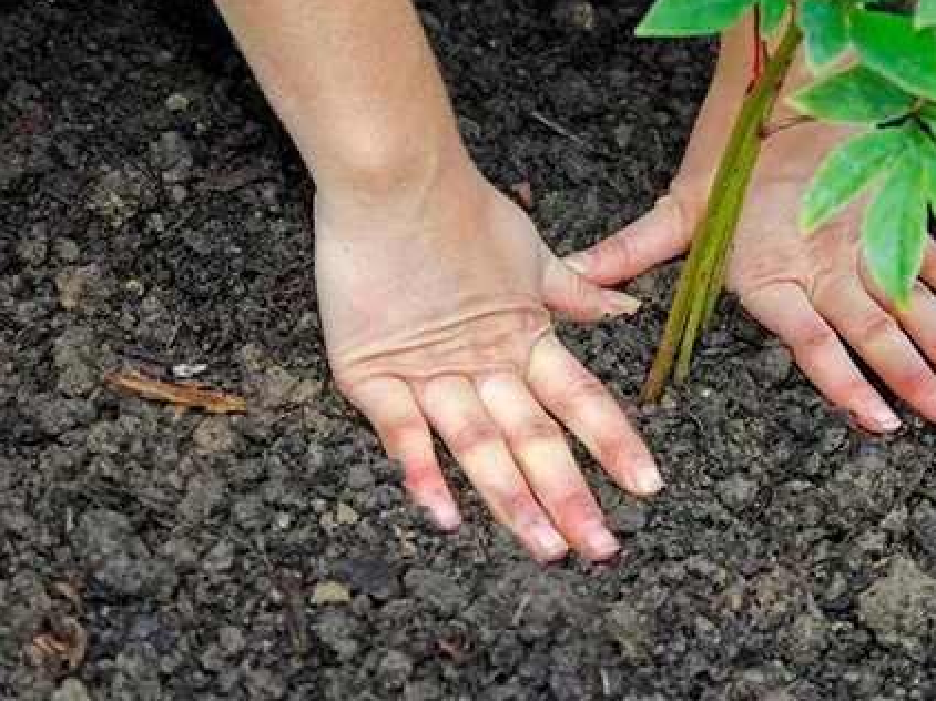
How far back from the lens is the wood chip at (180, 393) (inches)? 50.2
